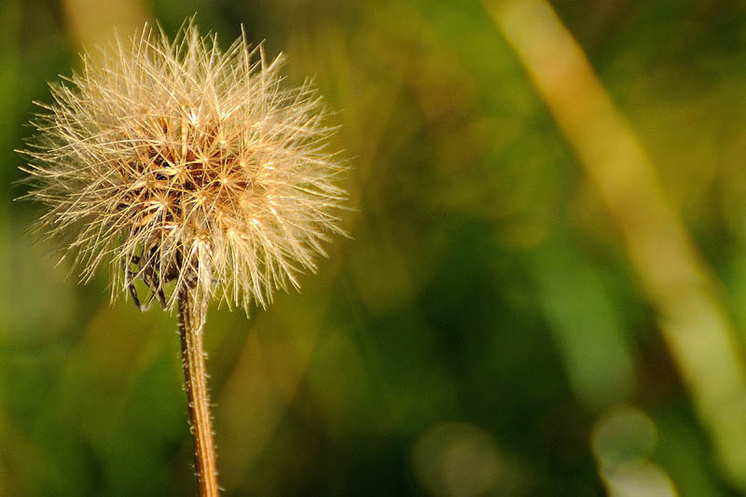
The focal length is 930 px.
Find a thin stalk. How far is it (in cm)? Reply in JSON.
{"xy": [198, 394], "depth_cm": 6.9}
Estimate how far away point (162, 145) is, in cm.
8.1
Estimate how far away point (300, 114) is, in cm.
9.3
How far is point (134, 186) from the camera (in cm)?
7.8
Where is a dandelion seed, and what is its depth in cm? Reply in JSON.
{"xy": [186, 171], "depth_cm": 7.9}
